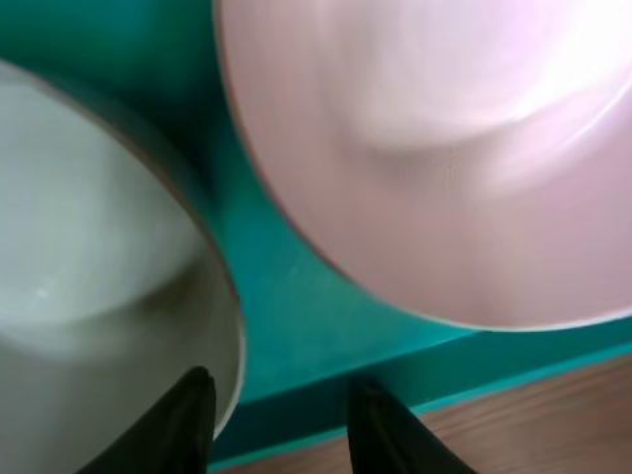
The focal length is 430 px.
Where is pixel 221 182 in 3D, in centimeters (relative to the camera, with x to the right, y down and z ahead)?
(-2.7, -1.6, 12.3)

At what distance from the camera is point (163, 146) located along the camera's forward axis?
0.111m

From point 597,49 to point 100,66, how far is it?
0.124 m

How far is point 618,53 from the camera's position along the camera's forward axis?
110mm

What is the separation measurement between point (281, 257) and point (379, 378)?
0.062 metres

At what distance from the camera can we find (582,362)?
5.76 inches

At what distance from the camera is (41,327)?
0.447 feet

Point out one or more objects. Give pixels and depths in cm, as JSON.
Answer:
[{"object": "pale bowl", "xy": [20, 224], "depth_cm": 11.9}, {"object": "small plate", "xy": [479, 146], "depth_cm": 11.7}, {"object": "teal tray", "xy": [282, 331], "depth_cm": 15.0}]

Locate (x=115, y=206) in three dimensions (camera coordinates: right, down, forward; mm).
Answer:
(-57, -9, 117)

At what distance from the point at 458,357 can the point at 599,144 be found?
0.081m

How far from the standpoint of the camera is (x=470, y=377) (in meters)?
0.152

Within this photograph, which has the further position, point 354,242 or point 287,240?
point 287,240

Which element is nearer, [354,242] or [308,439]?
[354,242]

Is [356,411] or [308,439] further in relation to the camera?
[308,439]

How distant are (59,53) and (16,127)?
0.87 inches

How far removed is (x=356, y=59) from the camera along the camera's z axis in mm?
107

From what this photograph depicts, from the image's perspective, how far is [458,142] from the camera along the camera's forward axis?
0.380 ft

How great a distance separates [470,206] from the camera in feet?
0.377
